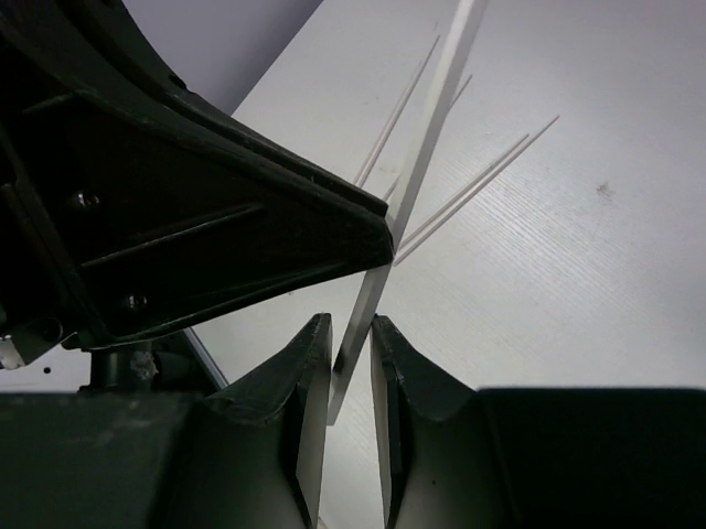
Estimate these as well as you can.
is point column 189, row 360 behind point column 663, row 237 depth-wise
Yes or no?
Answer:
yes
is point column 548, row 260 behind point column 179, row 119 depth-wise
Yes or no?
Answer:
yes
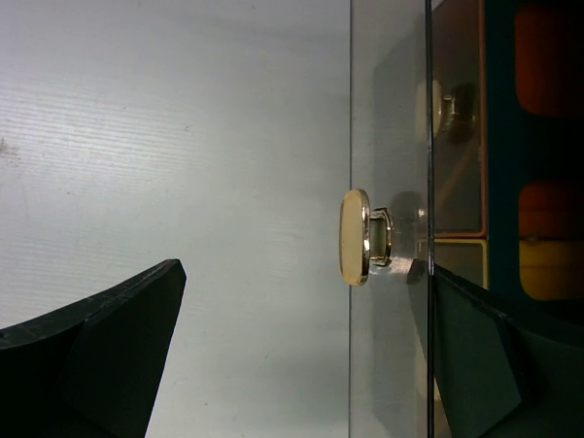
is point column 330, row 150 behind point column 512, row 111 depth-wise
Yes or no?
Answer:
yes
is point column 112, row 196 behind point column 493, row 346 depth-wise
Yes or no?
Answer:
yes
